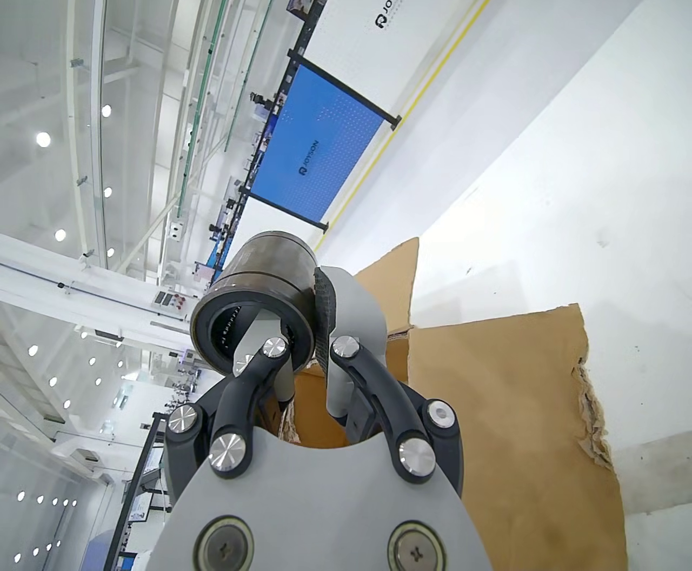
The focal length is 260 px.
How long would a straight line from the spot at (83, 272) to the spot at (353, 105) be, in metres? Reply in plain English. Somewhere around 4.11 meters.
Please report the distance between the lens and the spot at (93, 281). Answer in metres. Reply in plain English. The camera is 3.59 meters from the spot at (93, 281).
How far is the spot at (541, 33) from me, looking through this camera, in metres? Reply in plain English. Depth: 1.22 meters.
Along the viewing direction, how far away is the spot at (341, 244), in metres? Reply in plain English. I'd estimate 2.95 meters.
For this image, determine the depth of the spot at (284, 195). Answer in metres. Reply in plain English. Approximately 3.12 meters.
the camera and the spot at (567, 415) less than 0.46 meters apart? yes
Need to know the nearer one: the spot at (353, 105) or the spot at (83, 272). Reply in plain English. Should be the spot at (353, 105).
